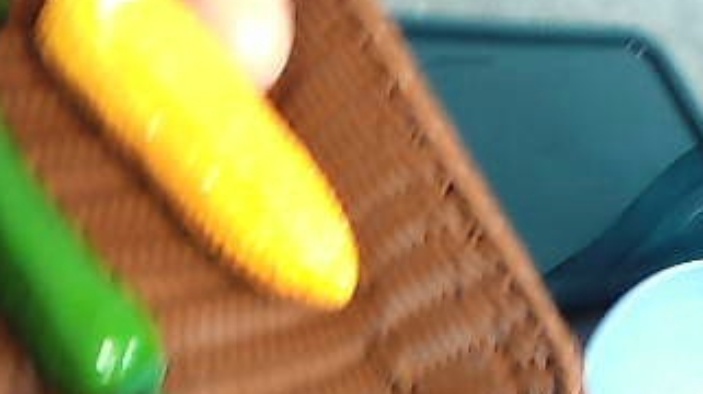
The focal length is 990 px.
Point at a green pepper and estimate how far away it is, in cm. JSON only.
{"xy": [38, 226], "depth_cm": 28.5}
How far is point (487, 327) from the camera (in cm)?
35.2
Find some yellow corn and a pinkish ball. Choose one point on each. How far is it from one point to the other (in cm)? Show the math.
Yellow corn: pixel (202, 128), depth ≈ 31.8 cm
Pinkish ball: pixel (237, 7), depth ≈ 36.1 cm
Difference across the image ≈ 5.3 cm
Depth difference = 36.1 − 31.8 = 4.3 cm
Straight-line distance = √(difference across the image² + depth difference²) = √(5.3² + 4.3²) = 6.8 cm
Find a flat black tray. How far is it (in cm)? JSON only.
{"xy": [594, 136], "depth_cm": 52.2}
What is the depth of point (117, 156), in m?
0.352
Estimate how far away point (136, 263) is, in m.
0.335
